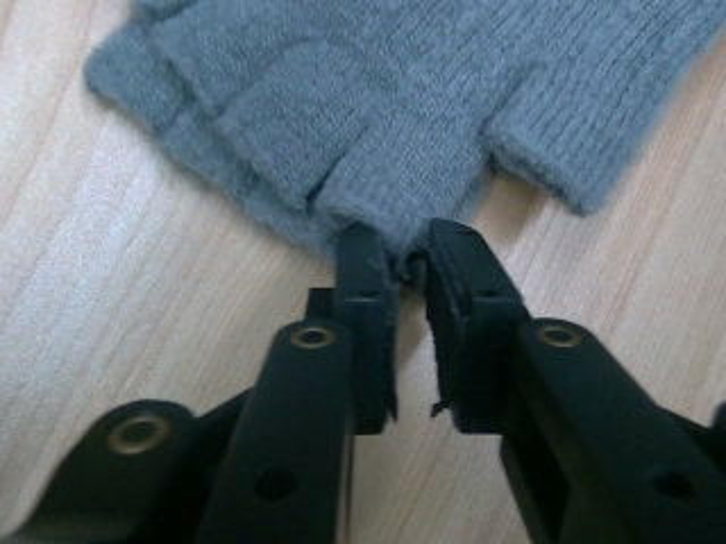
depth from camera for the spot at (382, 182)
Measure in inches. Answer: approximately 3.8 inches
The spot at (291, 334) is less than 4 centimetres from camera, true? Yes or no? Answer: no
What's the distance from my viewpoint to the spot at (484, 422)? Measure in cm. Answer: approximately 8.3 centimetres
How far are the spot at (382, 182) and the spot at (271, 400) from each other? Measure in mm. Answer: approximately 51 millimetres
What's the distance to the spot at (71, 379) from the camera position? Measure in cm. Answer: approximately 10.5 centimetres
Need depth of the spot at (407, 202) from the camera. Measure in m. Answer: approximately 0.097 metres
